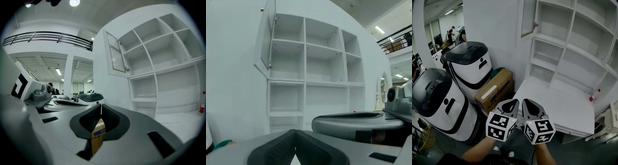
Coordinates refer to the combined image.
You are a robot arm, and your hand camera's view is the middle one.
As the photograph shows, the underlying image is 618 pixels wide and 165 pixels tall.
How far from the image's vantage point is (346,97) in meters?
1.055

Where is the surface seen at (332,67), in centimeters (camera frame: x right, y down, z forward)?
(26.7, -17.8, 96.0)

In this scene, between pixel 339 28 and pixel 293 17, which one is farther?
pixel 339 28

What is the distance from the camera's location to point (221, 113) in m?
0.527

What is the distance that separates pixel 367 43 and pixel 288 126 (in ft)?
6.247

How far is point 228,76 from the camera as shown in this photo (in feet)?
1.979

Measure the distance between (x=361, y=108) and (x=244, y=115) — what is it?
4.077 feet

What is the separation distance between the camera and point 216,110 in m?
0.510

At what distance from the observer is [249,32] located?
2.369ft

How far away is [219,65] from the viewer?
0.574 meters

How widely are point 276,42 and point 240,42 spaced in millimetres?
481

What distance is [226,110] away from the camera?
55.4 centimetres

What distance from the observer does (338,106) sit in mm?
994

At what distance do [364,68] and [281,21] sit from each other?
1001 millimetres

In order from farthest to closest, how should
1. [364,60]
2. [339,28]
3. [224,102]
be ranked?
[364,60] > [339,28] > [224,102]

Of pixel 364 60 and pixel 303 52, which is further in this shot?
pixel 364 60

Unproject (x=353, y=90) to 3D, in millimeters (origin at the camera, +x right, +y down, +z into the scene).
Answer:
(558, 91, 1018)
